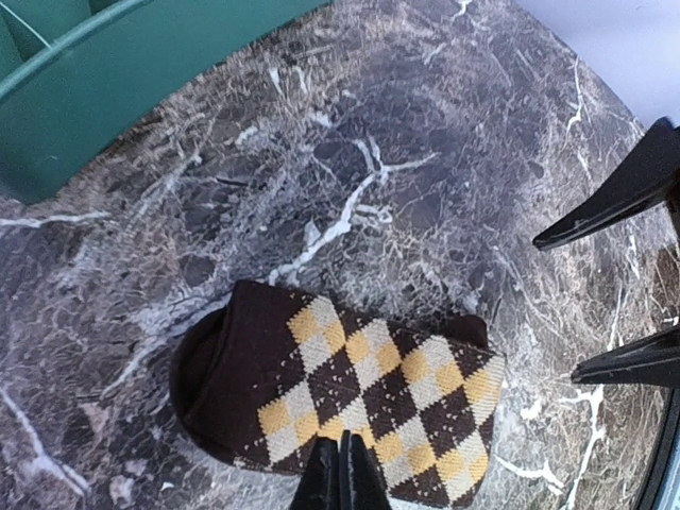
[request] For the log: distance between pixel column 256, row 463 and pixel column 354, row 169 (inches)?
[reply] about 6.2 in
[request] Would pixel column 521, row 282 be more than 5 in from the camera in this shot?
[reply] yes
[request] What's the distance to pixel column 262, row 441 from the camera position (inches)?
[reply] about 5.2 in
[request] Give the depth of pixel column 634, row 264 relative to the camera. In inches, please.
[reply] about 9.9 in
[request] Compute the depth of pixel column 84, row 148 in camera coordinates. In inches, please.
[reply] about 5.8 in
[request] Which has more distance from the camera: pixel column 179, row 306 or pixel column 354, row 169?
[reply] pixel column 354, row 169
